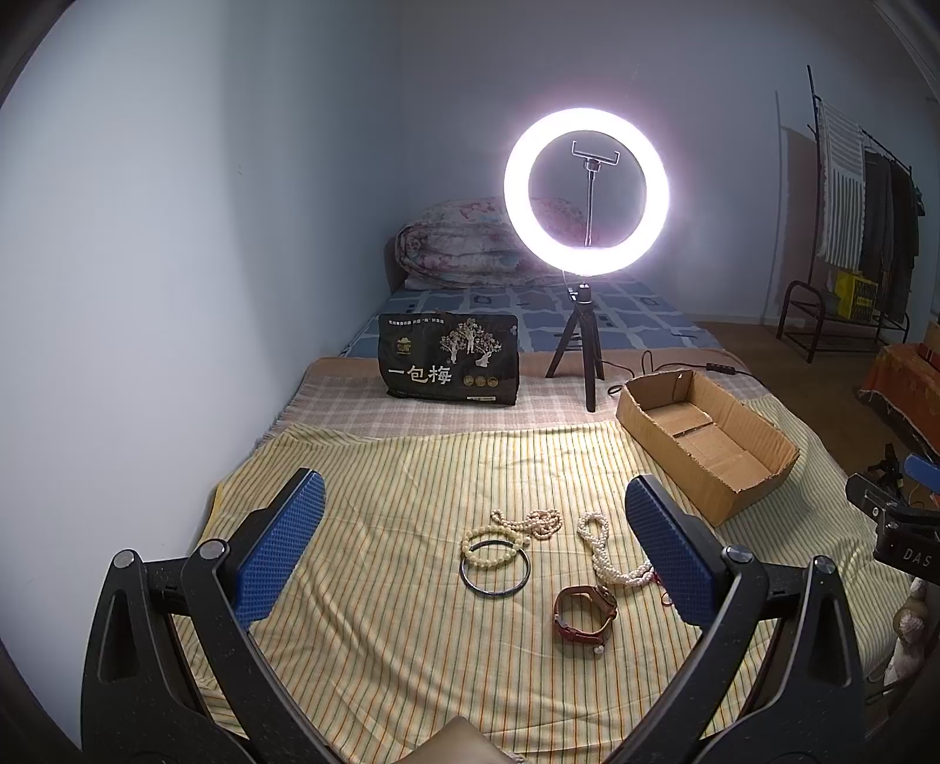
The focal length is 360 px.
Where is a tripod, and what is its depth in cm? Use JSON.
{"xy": [582, 319], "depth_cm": 56.6}
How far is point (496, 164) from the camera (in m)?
1.51
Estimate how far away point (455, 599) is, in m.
0.30
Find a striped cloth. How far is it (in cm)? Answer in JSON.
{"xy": [376, 637], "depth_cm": 25.9}
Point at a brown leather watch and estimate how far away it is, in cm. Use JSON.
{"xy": [598, 595], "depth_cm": 27.4}
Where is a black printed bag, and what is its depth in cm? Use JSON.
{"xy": [435, 357], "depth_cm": 59.4}
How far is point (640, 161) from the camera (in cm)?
43.7
